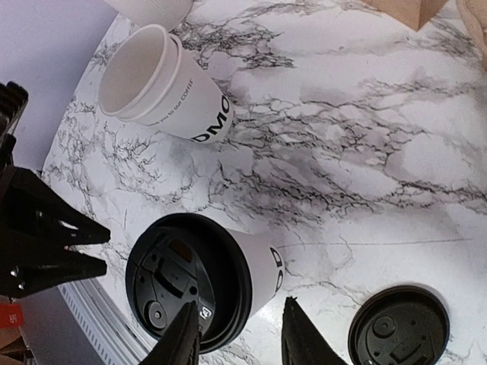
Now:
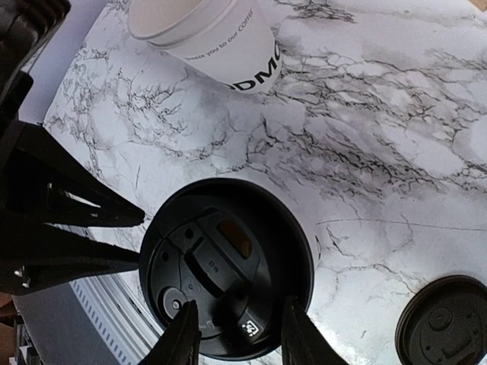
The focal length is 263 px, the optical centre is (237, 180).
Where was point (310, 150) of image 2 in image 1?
[258, 189]
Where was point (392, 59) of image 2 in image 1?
[326, 97]
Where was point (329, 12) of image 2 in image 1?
[272, 60]
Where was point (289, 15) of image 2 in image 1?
[239, 67]
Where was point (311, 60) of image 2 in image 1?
[257, 108]
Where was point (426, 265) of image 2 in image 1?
[368, 279]
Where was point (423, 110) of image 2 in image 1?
[355, 140]
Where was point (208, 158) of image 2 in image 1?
[179, 201]
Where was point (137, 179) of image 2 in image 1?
[125, 221]
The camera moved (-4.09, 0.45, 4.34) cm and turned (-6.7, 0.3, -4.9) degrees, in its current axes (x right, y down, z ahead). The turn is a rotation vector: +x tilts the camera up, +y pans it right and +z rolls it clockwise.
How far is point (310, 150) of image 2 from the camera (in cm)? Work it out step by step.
In image 1: (258, 189)
Lens distortion: small
With the camera's turn undone = (258, 189) rotated by (6.7, -0.3, 4.9) degrees = (257, 160)
Shift in x = 257 - 310 = -53 px
Pixels from centre = 257 - 237 = 20 px
Depth = (focal length * move right - pixels from centre * move ahead) / shift = (263 * (-4.09) - 20 * 4.34) / (-53) = (-1075.67 - 86.8) / (-53) = -1162.47 / (-53) = 21.9 cm
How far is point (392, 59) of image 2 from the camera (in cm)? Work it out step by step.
In image 1: (326, 97)
Lens distortion: too large to triangulate
Depth ~ 18.5 cm
